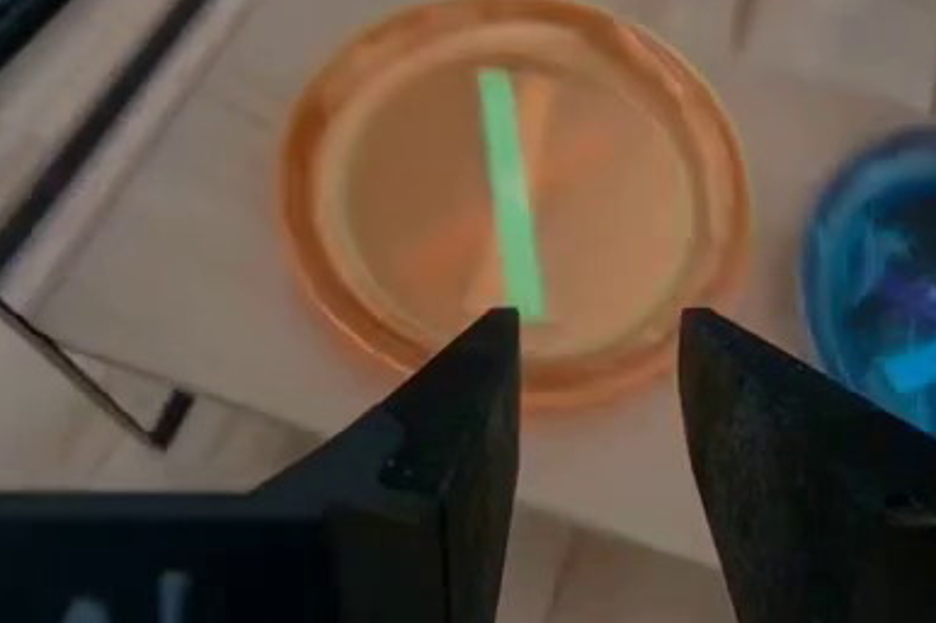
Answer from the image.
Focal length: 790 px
The orange plate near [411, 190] appears at a camera distance of 263 millimetres.
In the left-right direction, the orange plate is displaced from the claw by 55 millimetres left.
